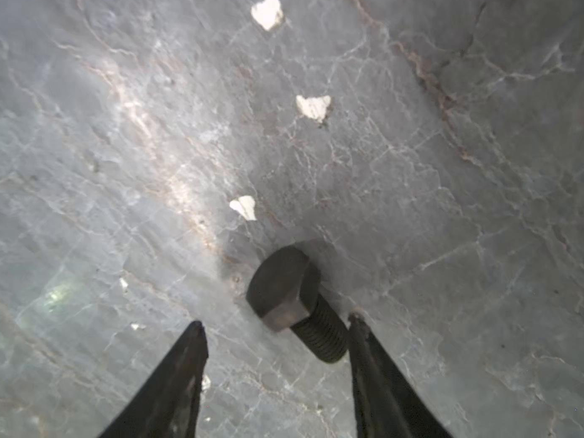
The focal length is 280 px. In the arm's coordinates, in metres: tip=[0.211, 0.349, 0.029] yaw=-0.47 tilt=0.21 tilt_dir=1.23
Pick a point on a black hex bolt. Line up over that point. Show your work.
Black hex bolt: pixel (302, 313)
Where the gripper would land: (283, 340)
Gap right in the picture ≈ 0.006 m
Gap up in the picture ≈ 0.013 m
Picture right, in the arm's axes = (cos(yaw), sin(yaw)) = (cos(-0.47), sin(-0.47)) = (0.892, -0.453)
Picture up, in the arm's axes = (-sin(yaw), cos(yaw)) = (0.453, 0.892)
Move = gap right × picture right + gap up × picture up = 0.006 × (0.892, -0.453) + 0.013 × (0.453, 0.892) = (0.011, 0.009) m
New position = tip + move = (0.211, 0.349) + (0.011, 0.009) = (0.222, 0.358) m
Length of the move = √(0.011² + 0.009²) = 0.014 m
Lined up before the move (within 0.02 m)? 0.014 < 0.02, so yes
